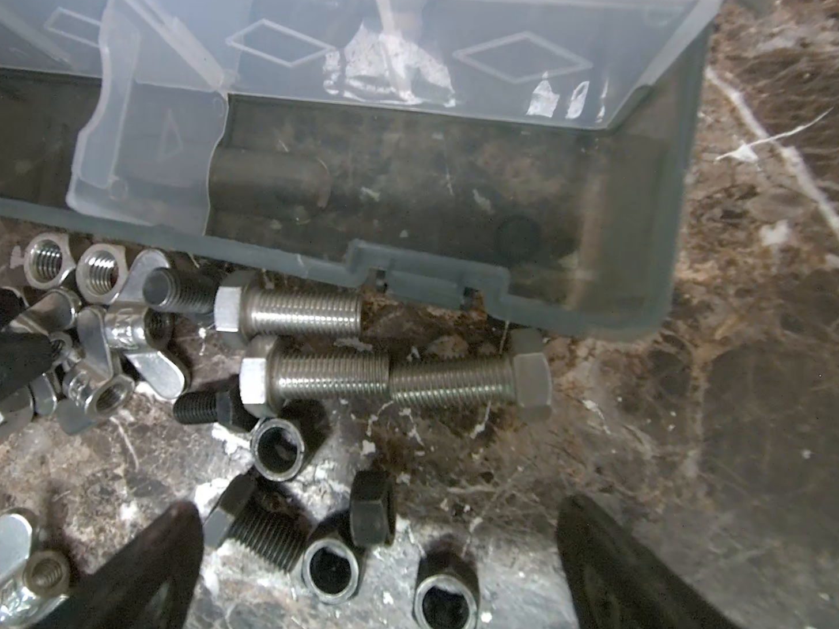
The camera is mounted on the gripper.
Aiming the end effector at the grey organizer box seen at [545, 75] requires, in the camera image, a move up.
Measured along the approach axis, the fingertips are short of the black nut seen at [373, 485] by 0.026 m.
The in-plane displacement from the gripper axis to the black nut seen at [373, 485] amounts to 0.002 m to the left and 0.020 m down.
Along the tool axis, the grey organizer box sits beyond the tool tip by 0.064 m.
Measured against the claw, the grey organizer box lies right.
